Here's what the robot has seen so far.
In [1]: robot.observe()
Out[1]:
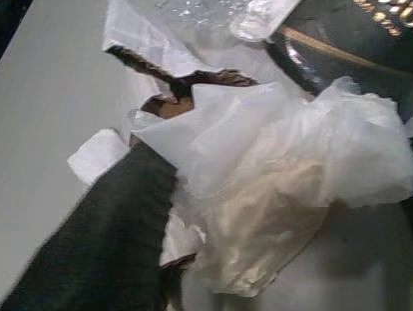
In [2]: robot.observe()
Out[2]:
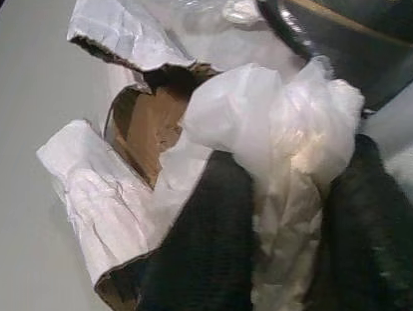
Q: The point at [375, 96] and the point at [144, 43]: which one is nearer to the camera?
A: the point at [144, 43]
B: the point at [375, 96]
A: B
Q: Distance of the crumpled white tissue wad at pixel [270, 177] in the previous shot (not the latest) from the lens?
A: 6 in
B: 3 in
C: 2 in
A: B
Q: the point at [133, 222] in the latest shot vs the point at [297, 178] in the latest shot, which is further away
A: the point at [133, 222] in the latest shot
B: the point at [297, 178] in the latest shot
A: A
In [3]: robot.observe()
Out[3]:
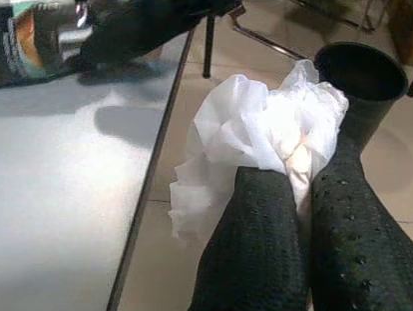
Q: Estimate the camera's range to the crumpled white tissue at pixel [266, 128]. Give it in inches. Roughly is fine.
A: 3 in.
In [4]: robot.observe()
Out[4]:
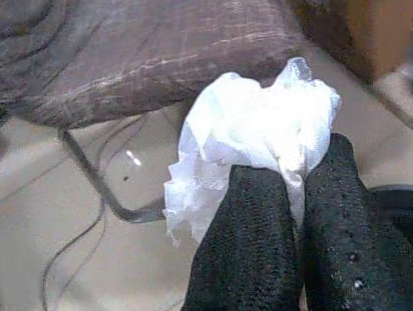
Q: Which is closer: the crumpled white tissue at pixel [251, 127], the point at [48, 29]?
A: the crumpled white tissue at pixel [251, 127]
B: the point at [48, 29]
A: A
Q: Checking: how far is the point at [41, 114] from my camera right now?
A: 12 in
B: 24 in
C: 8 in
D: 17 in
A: B
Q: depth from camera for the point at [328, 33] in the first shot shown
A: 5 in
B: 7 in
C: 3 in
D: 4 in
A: D
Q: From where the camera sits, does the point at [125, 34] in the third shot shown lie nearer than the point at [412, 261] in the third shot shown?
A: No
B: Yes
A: A
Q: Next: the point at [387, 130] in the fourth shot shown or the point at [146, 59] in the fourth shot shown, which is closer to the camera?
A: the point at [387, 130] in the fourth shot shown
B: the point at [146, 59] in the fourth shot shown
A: B
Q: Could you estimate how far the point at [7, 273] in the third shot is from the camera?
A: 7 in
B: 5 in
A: A
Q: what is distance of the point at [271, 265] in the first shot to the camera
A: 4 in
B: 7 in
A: A
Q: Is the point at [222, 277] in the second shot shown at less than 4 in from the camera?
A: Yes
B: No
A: A
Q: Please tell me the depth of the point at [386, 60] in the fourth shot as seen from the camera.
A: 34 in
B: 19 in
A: A
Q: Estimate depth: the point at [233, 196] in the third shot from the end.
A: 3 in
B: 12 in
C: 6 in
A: A
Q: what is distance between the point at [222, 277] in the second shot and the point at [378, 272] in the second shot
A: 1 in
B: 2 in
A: A
